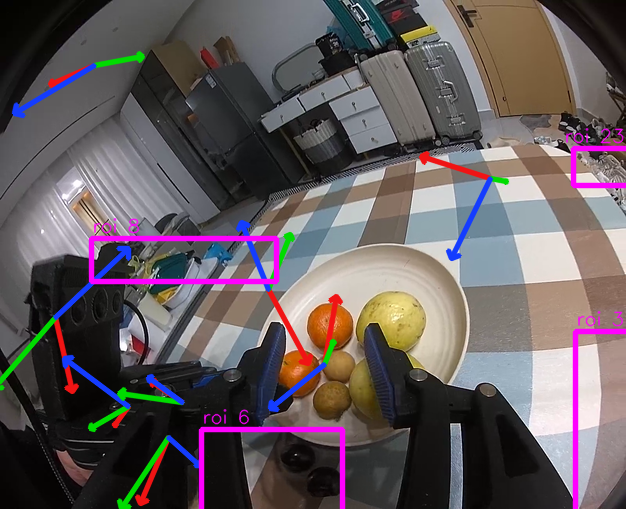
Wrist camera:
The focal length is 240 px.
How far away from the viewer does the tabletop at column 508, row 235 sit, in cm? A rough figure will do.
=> 20
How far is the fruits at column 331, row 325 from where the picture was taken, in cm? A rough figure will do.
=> 20
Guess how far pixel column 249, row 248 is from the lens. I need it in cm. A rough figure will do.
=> 50
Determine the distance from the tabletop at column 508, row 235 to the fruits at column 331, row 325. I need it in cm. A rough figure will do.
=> 21
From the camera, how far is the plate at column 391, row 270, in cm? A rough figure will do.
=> 25
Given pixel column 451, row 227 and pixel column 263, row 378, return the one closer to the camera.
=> pixel column 263, row 378
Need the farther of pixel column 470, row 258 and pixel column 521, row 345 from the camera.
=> pixel column 470, row 258
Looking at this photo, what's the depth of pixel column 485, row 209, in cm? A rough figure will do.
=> 24
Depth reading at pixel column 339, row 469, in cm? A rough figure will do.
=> 14
